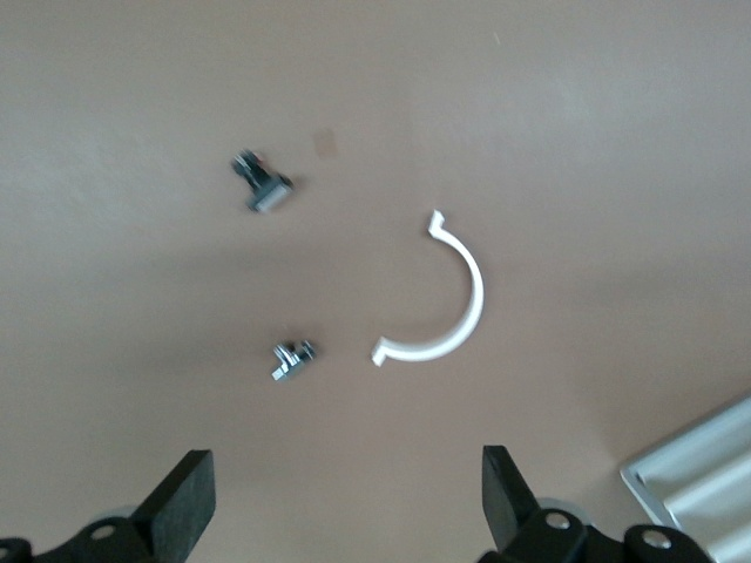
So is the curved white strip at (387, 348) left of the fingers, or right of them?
right

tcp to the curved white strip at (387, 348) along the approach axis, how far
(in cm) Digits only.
38.7

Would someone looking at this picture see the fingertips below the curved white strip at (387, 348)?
yes

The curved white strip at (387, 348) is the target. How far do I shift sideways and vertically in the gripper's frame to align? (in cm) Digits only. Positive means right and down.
2.0, 4.8

